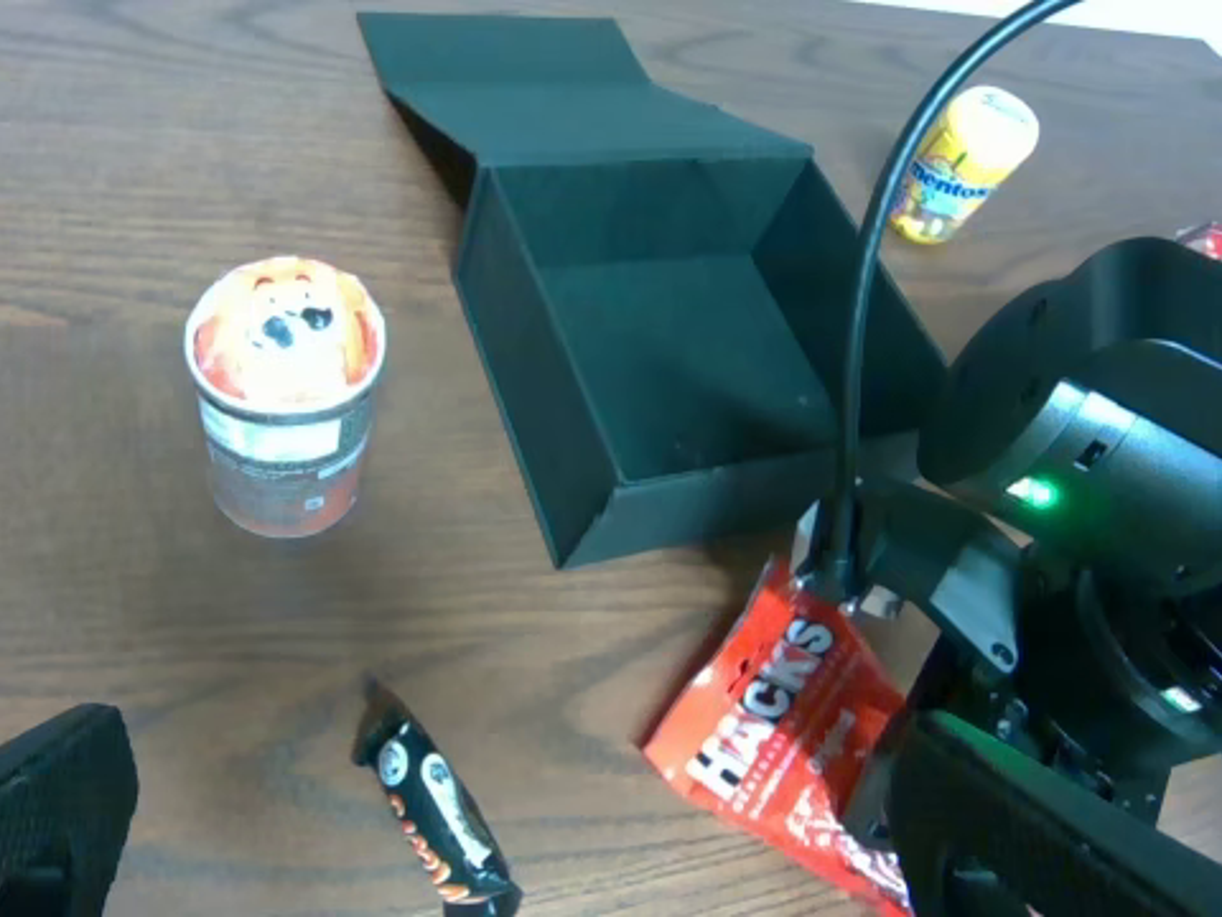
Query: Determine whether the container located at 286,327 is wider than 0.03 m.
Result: Yes.
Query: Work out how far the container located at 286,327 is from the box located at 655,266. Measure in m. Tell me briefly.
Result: Around 0.266 m.
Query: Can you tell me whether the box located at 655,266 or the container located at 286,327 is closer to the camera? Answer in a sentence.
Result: The closer one is the container.
